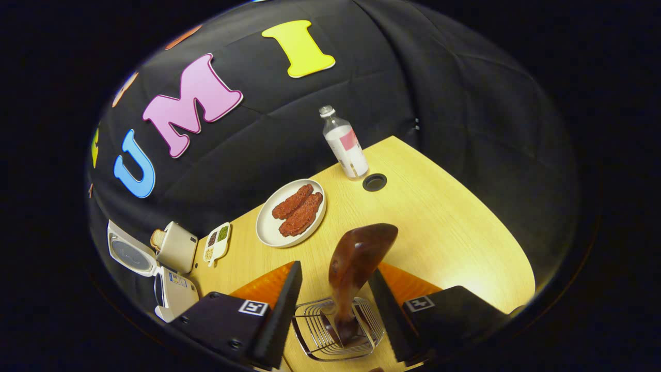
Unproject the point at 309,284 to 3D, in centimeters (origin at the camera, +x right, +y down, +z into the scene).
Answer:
(-3.9, 19.0, 25.2)

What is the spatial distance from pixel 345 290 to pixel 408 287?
0.136ft

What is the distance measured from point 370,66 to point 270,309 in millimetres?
733

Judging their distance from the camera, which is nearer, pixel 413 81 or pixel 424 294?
pixel 424 294

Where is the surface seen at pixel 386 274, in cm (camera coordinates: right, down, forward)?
(4.1, 7.1, 10.4)

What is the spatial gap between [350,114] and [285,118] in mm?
233

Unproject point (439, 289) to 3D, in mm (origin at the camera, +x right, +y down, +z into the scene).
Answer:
(69, 71, 69)

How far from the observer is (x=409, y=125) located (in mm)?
661

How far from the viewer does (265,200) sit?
24.66 inches

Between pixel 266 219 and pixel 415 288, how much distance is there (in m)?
0.41

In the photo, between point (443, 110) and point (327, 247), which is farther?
point (443, 110)

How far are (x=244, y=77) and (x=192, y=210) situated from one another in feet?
2.03

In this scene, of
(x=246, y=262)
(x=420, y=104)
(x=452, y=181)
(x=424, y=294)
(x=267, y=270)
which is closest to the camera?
(x=424, y=294)

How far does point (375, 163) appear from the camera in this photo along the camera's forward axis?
0.41 m

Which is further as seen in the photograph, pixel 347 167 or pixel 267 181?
pixel 267 181

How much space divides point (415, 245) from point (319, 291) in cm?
18.3

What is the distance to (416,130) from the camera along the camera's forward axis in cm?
69.0

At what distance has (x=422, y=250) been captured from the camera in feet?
0.70

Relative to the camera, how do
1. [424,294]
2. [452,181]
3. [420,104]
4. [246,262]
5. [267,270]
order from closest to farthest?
1. [424,294]
2. [452,181]
3. [267,270]
4. [246,262]
5. [420,104]

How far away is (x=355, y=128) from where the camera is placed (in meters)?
0.59

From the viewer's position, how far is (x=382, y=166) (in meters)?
0.39

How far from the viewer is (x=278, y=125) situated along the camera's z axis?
48.4 cm

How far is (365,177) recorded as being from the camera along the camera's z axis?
1.268 feet
